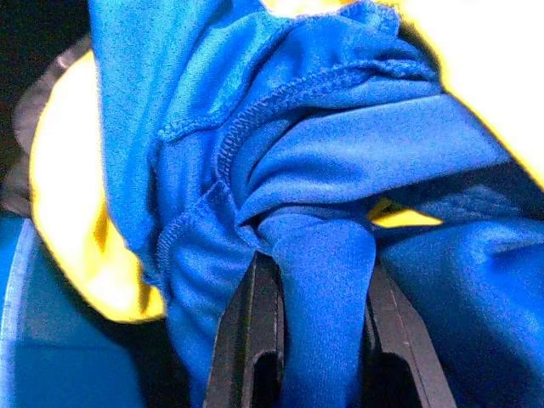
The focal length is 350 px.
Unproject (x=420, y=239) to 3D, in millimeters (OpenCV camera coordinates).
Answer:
(38, 10, 86)

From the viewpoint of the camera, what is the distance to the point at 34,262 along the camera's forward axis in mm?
124

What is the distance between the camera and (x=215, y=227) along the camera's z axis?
0.102m

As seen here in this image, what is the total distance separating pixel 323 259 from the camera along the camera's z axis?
7.4 centimetres

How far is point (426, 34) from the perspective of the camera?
80 millimetres

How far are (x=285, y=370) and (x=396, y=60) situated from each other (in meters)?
0.073

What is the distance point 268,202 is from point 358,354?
0.132 ft

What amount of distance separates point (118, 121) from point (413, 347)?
96 millimetres

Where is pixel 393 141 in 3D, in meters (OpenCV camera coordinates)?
(0.028, -0.013, 0.076)

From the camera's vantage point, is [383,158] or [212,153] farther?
[212,153]

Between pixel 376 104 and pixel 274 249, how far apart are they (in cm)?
4.3

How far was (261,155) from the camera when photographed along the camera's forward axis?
95mm

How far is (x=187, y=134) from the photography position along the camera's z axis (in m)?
0.102

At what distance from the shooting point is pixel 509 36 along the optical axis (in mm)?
73

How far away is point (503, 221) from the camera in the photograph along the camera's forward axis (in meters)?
0.079

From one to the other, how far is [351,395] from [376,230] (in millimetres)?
43

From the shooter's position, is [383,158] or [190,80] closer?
[383,158]

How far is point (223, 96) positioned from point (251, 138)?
0.018 metres

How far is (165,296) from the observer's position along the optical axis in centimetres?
11.6

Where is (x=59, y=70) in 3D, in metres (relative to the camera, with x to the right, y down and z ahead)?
(-0.079, -0.050, 0.128)
